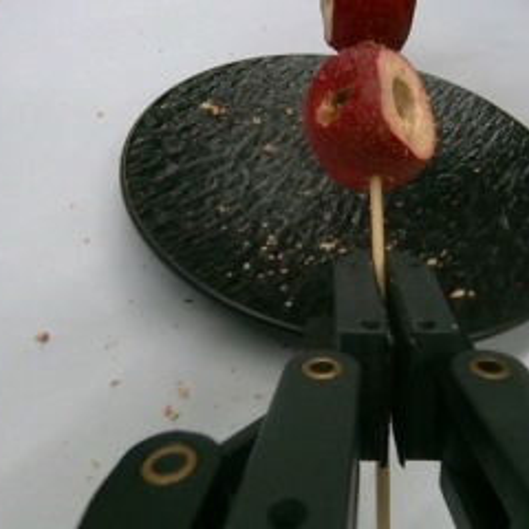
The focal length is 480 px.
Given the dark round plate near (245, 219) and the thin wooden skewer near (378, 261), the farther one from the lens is the dark round plate.
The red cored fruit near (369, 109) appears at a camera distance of 9.1cm.
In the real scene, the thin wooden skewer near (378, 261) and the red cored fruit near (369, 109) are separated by 3.1cm, point to point.
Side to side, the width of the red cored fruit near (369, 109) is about 2.5cm.
